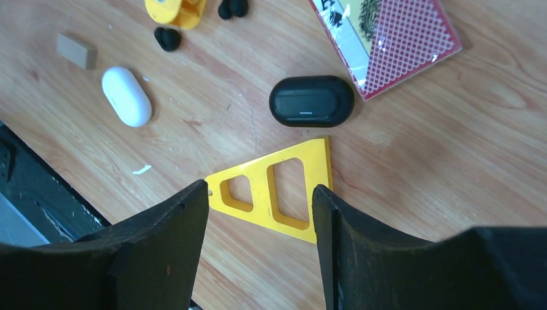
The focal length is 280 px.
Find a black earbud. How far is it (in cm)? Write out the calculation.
Location: (168, 37)
Edge pixels: (155, 37), (180, 42)
Span in the image = √((180 - 155)² + (42 - 37)²) = 25 px
True span ≈ 2.5 cm
Depth = focal length × true span / span in the image = 280 × 2.5 / 25 = 28.0 cm
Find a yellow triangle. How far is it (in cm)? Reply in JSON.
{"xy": [260, 213], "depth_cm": 25.8}
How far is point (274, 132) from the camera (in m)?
0.251
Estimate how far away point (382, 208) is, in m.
0.229
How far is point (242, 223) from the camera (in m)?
0.288
